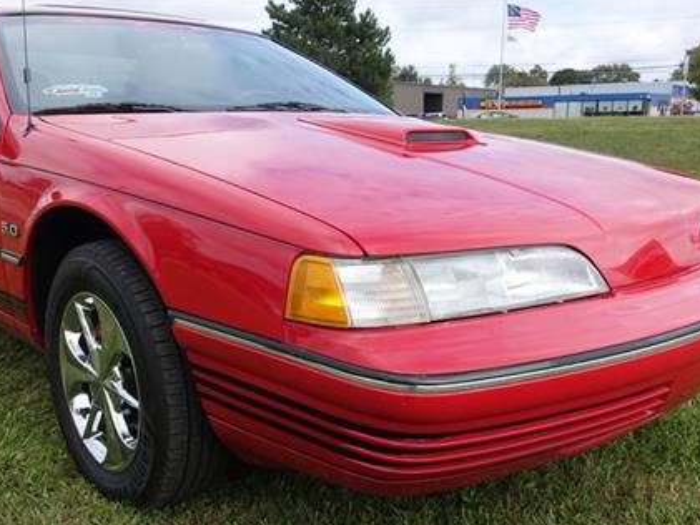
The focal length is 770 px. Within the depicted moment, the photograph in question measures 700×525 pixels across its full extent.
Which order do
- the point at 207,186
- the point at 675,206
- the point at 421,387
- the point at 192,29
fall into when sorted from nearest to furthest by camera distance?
the point at 421,387 → the point at 207,186 → the point at 675,206 → the point at 192,29

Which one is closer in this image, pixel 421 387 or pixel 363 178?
pixel 421 387

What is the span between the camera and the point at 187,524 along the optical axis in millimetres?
1950

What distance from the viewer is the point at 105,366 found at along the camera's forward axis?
203 centimetres

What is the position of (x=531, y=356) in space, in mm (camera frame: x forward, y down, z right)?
(1477, 180, 344)

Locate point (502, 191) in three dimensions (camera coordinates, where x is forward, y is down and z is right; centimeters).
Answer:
(180, -16, 35)

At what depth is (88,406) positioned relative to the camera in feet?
7.15

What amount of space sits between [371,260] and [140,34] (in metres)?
1.80

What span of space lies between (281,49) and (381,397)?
2.34 m

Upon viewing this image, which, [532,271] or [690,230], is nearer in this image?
[532,271]

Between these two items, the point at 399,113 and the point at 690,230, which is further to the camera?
the point at 399,113

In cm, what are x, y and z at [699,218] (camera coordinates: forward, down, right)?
(205, -11, 90)

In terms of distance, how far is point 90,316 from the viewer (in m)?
2.08

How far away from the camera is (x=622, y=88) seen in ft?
225

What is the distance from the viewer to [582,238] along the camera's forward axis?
1711mm

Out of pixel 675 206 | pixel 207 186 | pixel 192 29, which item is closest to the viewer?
pixel 207 186

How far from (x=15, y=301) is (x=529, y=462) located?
1674 millimetres

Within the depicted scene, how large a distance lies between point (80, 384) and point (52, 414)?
545 mm

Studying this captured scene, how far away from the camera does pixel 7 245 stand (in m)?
2.33

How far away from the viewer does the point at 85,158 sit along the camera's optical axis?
78.5 inches

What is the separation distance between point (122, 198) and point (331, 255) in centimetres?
66

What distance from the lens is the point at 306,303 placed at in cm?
148

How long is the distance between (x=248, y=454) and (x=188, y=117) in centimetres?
111
